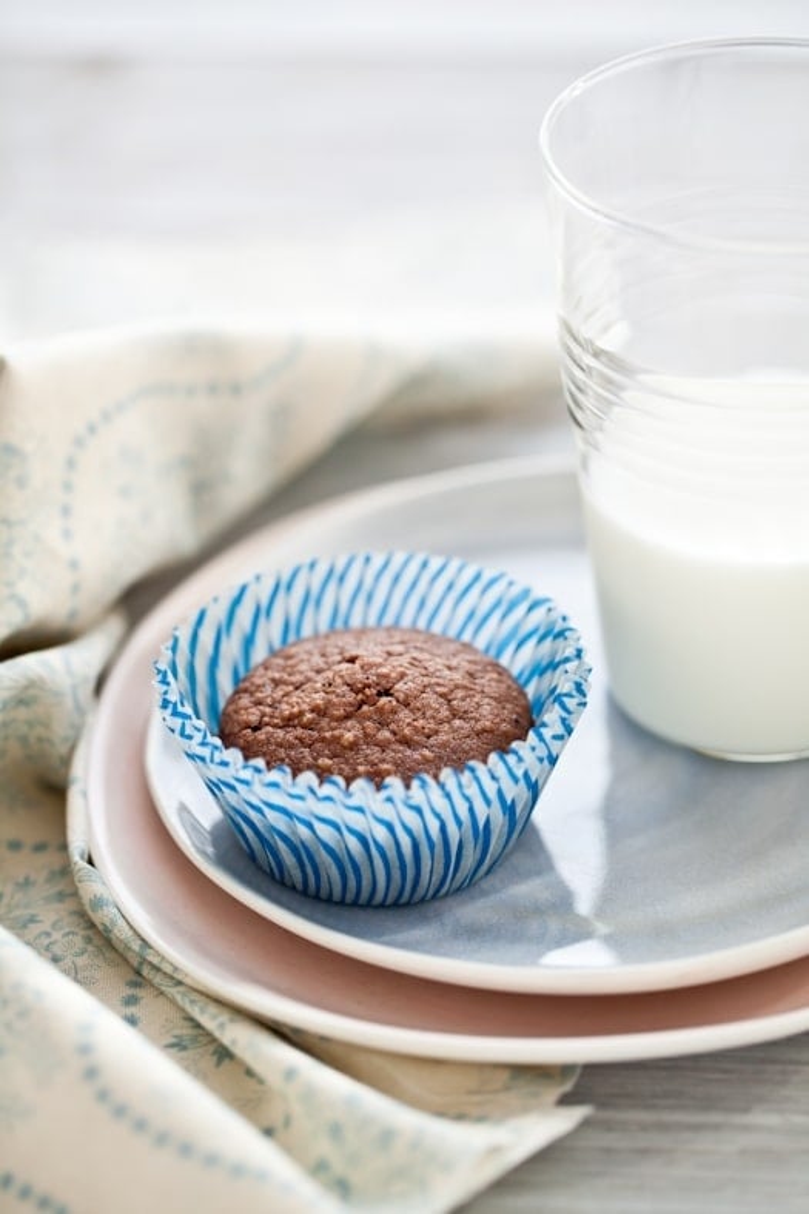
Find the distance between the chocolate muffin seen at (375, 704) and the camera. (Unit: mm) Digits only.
405
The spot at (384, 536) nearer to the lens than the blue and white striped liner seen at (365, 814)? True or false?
false
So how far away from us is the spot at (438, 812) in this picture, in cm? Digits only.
38.2
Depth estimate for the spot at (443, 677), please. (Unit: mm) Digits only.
413
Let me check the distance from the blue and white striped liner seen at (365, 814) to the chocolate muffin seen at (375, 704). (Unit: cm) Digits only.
3.0
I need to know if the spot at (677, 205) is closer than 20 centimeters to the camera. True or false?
false
